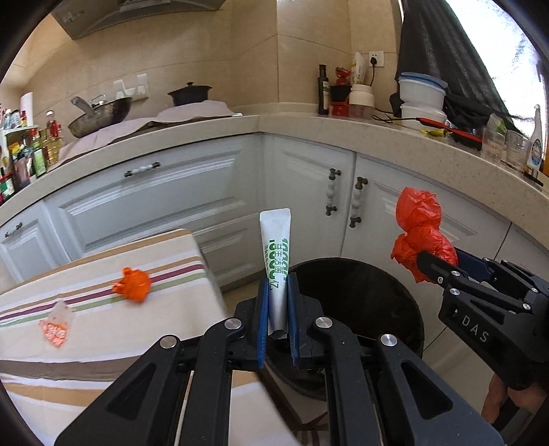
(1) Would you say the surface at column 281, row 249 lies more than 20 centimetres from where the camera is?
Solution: No.
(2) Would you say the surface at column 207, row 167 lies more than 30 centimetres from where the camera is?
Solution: Yes.
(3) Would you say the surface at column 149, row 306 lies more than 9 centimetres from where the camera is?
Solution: Yes.
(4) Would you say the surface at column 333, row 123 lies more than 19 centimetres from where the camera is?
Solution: Yes.
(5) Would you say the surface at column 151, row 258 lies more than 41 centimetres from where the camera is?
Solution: No.
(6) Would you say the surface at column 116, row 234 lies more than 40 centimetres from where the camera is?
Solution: Yes.
